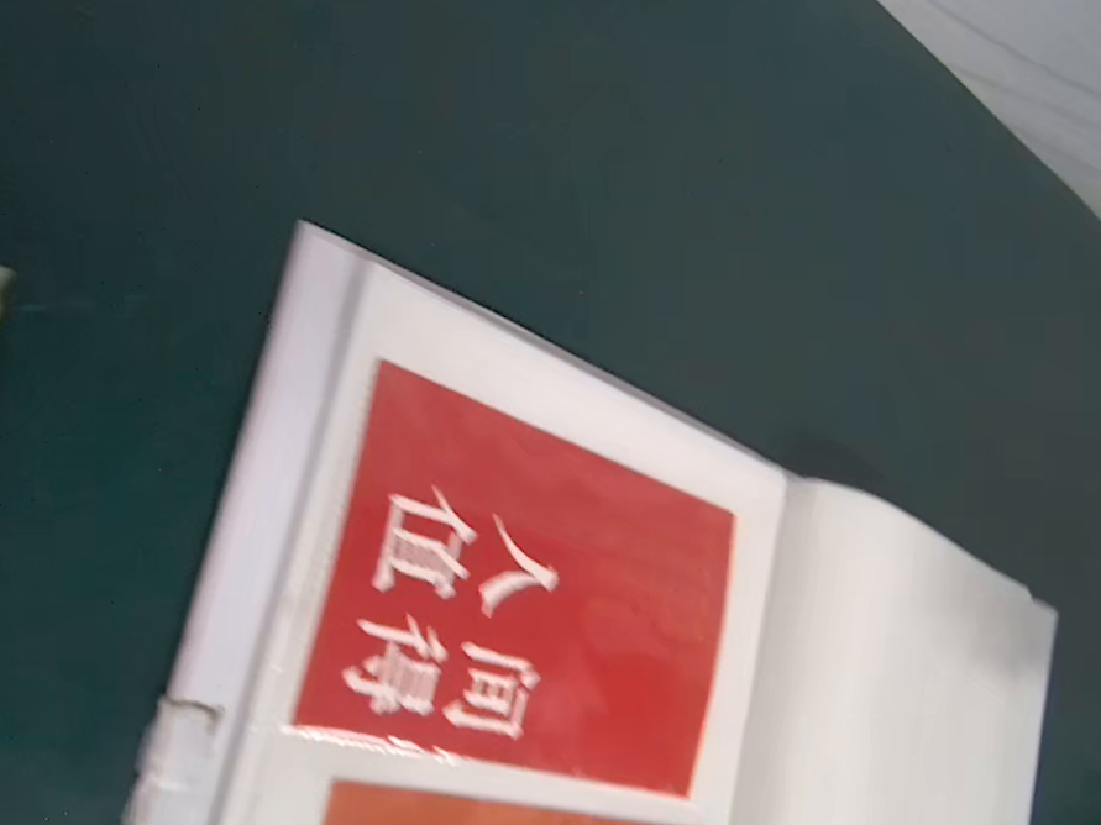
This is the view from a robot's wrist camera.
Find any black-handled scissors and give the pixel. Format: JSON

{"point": null}

Give a pixel on a red card, and its distance along the optical axis in cm. Format: JSON

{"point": [527, 587], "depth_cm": 24.3}

